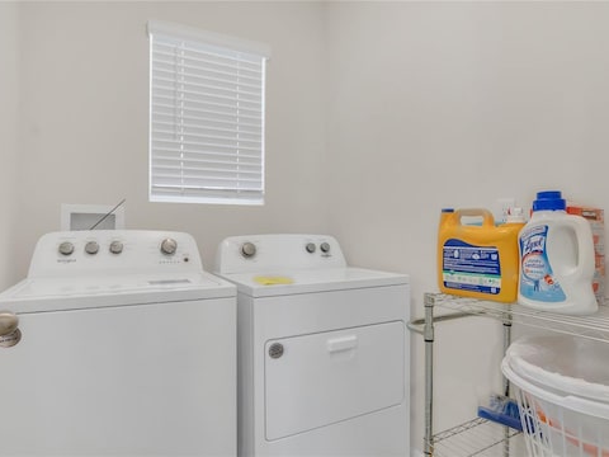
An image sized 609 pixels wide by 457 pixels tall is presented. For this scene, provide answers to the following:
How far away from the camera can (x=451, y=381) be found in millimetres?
1606

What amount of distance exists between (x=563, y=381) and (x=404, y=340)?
0.84 metres

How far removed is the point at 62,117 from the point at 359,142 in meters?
1.32

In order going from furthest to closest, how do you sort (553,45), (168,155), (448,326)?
(168,155) > (448,326) > (553,45)

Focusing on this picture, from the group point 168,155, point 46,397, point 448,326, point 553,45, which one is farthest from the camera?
point 168,155

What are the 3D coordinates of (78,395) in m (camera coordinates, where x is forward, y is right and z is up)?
(1.11, -0.58, -0.43)

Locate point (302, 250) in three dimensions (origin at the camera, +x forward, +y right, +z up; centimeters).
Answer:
(196, -1, -10)

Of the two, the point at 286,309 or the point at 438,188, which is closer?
the point at 286,309

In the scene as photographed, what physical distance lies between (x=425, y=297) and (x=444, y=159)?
68 cm

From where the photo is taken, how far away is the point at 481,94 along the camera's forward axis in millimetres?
1505

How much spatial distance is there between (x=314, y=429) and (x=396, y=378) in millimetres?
378

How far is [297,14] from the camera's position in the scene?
2.32 m

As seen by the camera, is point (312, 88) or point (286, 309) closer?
point (286, 309)

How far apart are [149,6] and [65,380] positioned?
5.40 feet

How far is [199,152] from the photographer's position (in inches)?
82.8

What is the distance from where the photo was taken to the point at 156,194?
2.03 metres

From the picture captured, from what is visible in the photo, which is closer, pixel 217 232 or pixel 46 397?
pixel 46 397

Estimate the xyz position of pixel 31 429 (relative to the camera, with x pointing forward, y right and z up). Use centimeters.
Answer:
(107, -67, -49)

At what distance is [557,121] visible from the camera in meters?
1.27

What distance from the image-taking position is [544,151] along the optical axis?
130 centimetres

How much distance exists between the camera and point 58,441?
1087mm

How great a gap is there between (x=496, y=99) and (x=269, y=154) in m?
1.17

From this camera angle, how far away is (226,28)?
213cm
